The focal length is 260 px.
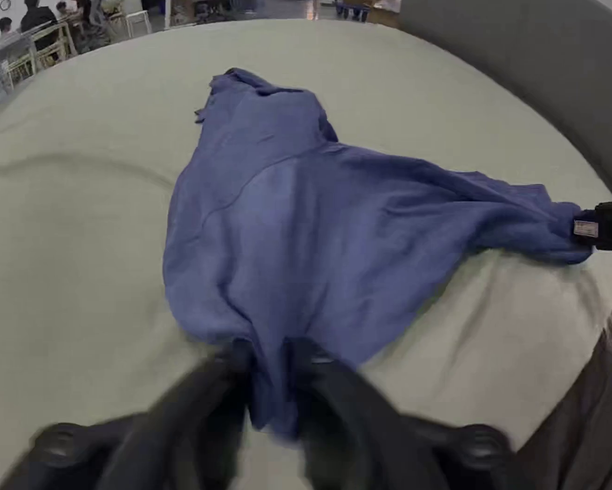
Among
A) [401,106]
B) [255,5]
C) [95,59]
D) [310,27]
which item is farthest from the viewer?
[255,5]

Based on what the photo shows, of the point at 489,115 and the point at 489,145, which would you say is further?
the point at 489,115

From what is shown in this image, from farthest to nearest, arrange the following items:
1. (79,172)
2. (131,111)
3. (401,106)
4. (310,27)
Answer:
(310,27) > (401,106) > (131,111) > (79,172)

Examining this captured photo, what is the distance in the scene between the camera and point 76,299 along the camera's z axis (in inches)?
6.51

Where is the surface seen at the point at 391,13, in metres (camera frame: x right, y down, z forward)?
(1.546, -3.643, 3.063)

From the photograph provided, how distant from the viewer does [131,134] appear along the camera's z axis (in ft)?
0.978

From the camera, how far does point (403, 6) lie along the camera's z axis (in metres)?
0.964

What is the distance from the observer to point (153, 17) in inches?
142.35

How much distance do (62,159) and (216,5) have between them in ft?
14.108

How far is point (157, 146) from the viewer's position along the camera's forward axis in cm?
28.5

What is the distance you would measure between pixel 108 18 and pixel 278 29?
4893 millimetres

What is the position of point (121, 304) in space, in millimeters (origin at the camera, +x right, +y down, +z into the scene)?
(-144, 51, 174)

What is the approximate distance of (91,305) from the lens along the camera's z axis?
0.167 metres

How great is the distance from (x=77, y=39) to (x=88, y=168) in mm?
4340

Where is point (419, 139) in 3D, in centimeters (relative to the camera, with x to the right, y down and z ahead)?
(17.5, -15.3, 35.7)

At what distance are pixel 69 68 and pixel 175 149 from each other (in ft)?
2.981

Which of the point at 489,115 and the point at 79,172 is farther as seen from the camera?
the point at 489,115

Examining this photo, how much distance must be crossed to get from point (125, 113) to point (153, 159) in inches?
6.80

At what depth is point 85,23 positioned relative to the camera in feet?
6.306

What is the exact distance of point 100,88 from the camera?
1.315 ft

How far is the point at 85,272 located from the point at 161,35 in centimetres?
109.8

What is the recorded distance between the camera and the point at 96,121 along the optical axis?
31.7 centimetres

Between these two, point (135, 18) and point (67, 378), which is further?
point (135, 18)
